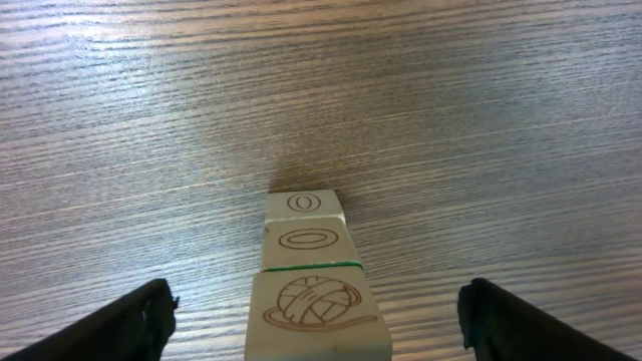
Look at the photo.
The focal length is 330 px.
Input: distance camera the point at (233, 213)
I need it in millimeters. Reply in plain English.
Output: It's about 150 mm away.
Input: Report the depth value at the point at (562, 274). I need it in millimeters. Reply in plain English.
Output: The depth is 185 mm.
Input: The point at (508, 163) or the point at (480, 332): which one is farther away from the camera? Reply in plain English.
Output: I think the point at (508, 163).
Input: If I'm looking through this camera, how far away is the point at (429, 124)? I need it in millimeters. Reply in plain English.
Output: It's about 148 mm away.
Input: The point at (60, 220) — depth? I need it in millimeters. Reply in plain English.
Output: 141 mm or so.
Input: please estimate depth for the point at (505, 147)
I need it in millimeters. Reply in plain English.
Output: It's 156 mm away.
